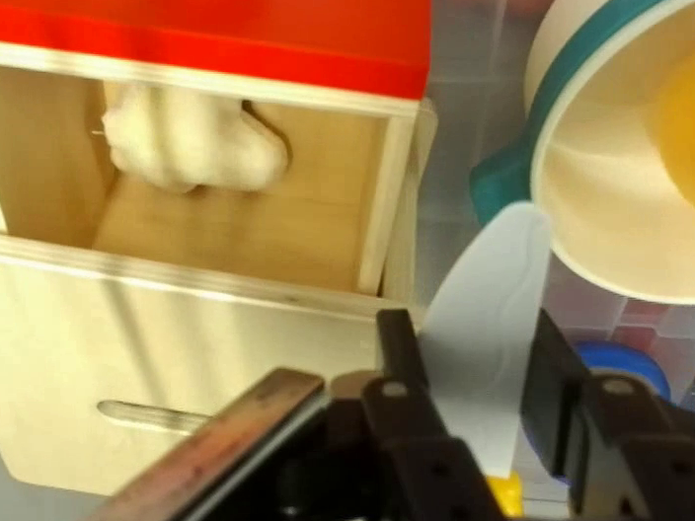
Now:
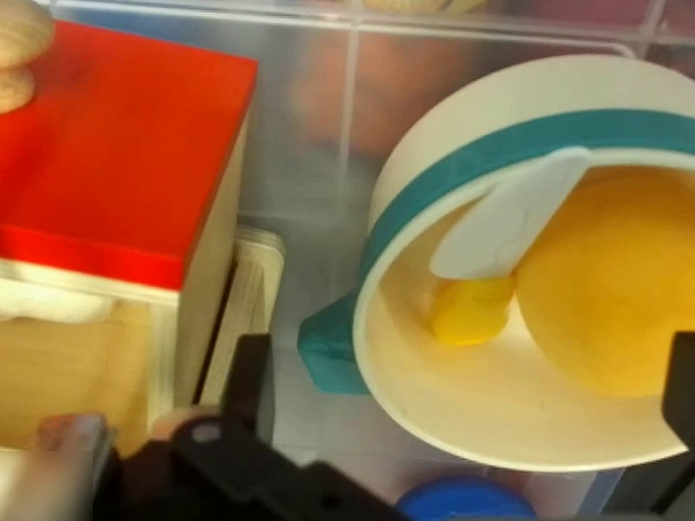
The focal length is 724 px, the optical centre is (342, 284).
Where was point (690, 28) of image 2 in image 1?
out of view
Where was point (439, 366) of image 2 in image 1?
[593, 213]
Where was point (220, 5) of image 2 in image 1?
out of view
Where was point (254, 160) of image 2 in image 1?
hidden
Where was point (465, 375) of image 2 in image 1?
[616, 223]
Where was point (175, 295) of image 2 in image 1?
[412, 105]
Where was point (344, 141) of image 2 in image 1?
out of view
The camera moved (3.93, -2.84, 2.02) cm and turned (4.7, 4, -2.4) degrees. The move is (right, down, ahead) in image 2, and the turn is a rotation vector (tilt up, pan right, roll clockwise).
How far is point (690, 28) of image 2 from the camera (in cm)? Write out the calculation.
In image 1: out of view, so can't triangulate
Estimated depth ≈ 20.1 cm
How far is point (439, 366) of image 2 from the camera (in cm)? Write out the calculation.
In image 1: (593, 213)
Lens distortion: small
Without the rotation = (593, 213) rotated by (-4.7, -4, 2.4) degrees = (538, 283)
Shift in x = 538 - 439 = 99 px
Pixels from centre = 538 - 342 = 196 px
Depth = (focal length * move right - pixels from centre * move ahead) / shift = (724 * 3.93 - 196 * 2.02) / 99 = (2845.32 - 395.92) / 99 = 2449.4 / 99 = 24.7 cm
